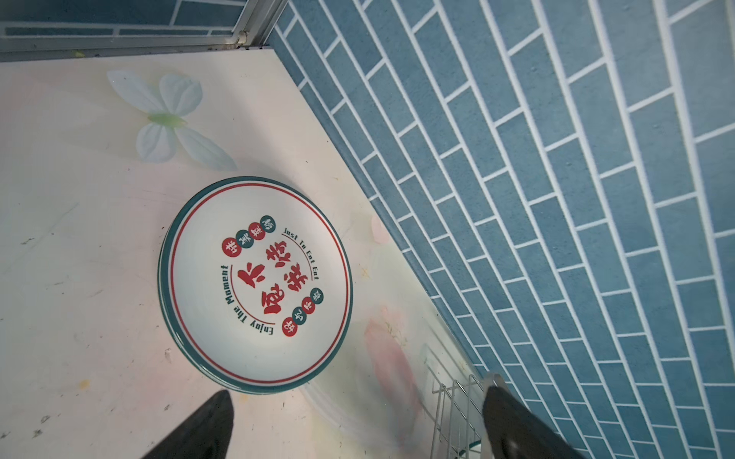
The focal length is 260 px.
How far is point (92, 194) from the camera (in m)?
0.20
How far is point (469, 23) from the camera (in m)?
0.31
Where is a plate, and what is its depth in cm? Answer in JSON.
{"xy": [256, 278], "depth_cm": 26.2}
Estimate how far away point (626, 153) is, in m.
0.32
